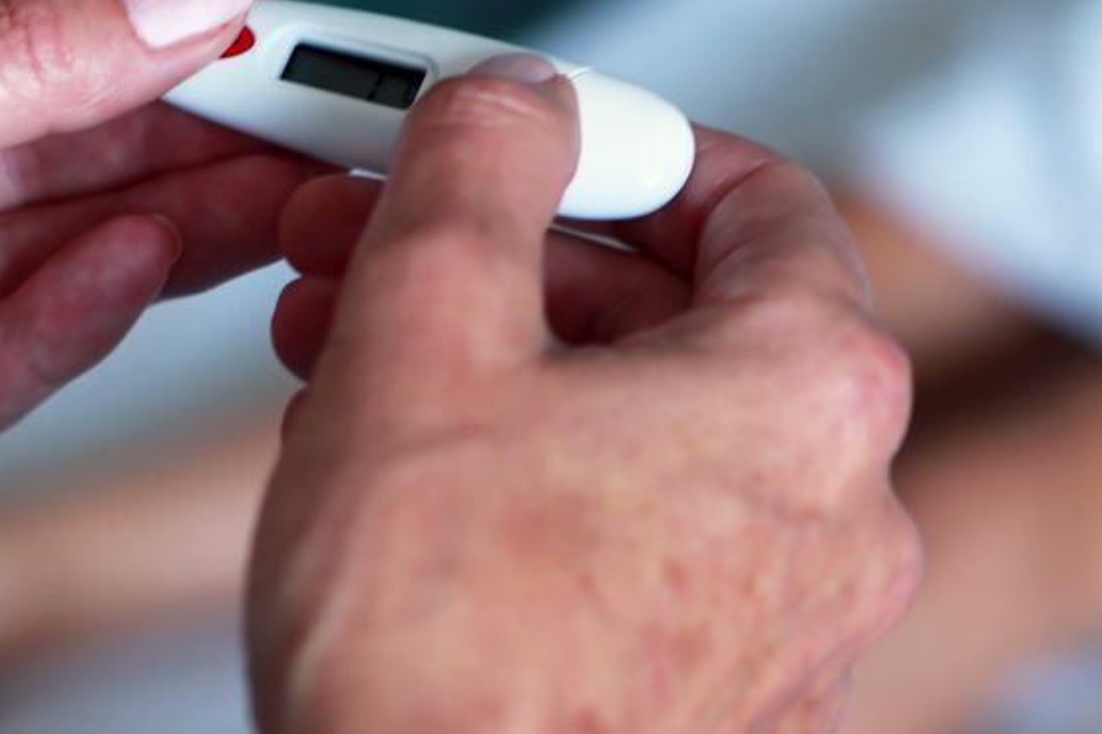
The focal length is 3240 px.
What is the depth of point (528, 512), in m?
0.333
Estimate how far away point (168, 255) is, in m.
0.426
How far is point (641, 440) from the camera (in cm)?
34.1
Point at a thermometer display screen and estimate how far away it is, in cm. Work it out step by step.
Position in the image: (353, 76)
Opposite edges: (289, 62), (420, 90)
Apparent size = √((420 - 289)² + (90 - 62)²) = 134 px
Physical size ≈ 1.7 cm
Depth = focal length · physical size / apparent size = 3240 · 1.7 / 134 = 41.1 cm
